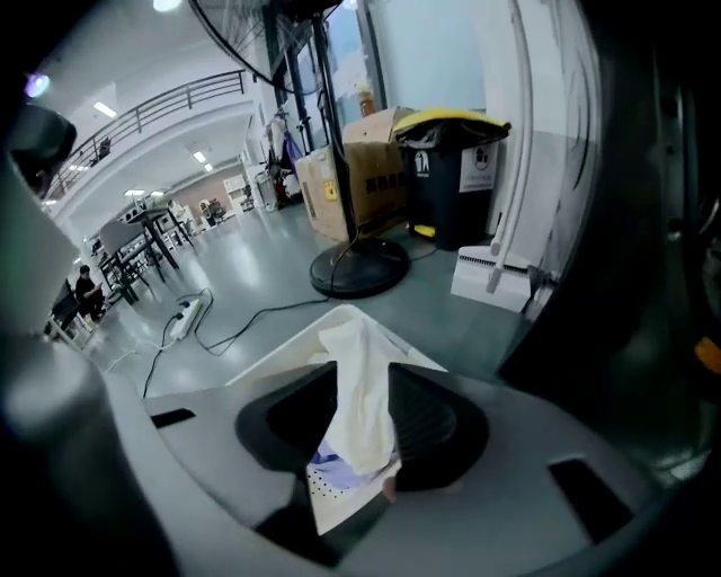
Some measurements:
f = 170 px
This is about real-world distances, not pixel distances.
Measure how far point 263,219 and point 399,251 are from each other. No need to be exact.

2.3 m

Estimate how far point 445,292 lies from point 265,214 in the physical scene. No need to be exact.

2.9 m

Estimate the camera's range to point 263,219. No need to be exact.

2.2 m

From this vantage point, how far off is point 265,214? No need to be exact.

2.4 m

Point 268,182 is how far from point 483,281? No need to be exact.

3.2 m

